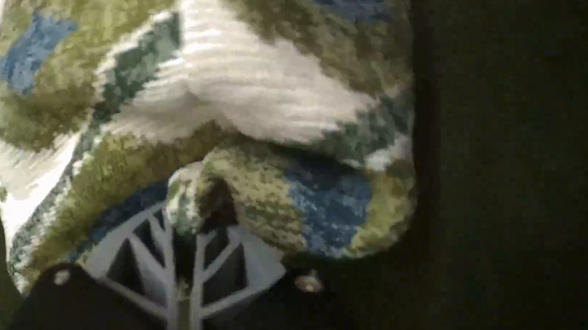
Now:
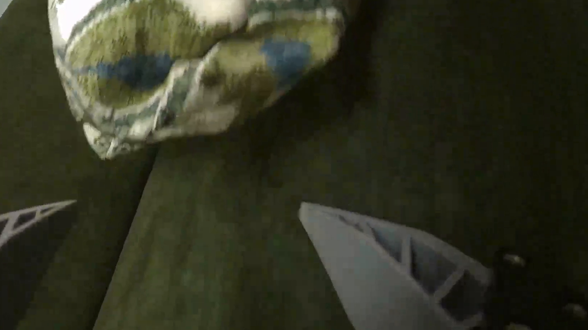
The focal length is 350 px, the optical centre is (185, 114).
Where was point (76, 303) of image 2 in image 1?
out of view
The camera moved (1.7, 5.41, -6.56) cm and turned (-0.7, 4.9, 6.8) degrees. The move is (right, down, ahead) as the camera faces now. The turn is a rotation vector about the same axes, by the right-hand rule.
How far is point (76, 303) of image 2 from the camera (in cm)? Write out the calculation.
Same point in image 1: out of view, so can't triangulate
Depth by eye: about 51.6 cm
